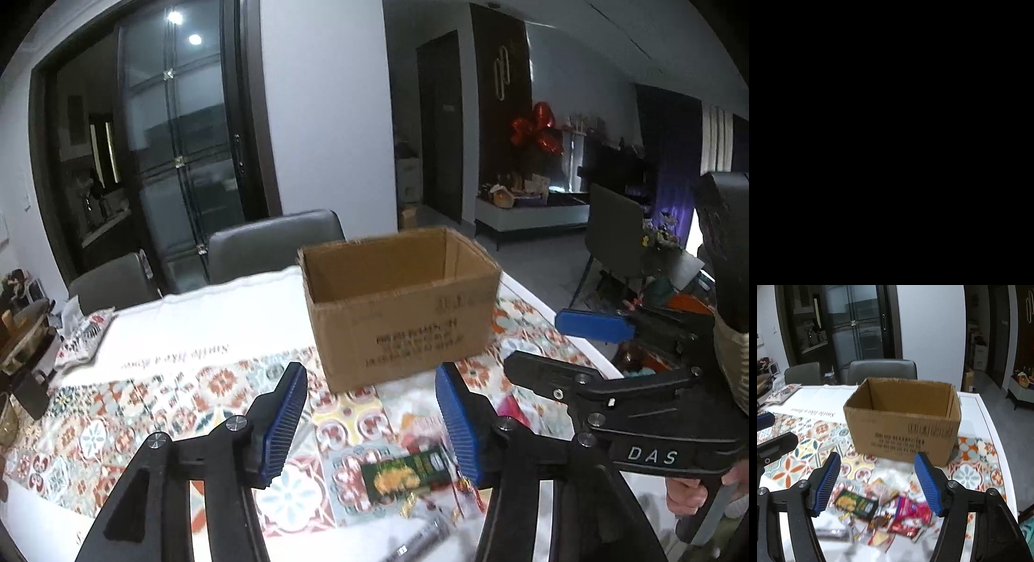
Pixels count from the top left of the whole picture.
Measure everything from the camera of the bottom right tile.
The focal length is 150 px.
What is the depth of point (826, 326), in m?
1.438
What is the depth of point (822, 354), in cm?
237.2
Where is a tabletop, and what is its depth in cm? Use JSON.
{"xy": [982, 421], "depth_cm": 42.2}
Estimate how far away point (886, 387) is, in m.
0.400
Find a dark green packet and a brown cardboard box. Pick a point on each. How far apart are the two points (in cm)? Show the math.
Dark green packet: pixel (856, 505), depth ≈ 25.1 cm
Brown cardboard box: pixel (903, 420), depth ≈ 26.4 cm
Gap across the image ≈ 18.8 cm
Depth gap = 26.4 - 25.1 = 1.3 cm
Straight-line distance = √(gap across the image² + depth gap²) = √(18.8² + 1.3²) = 18.8 cm
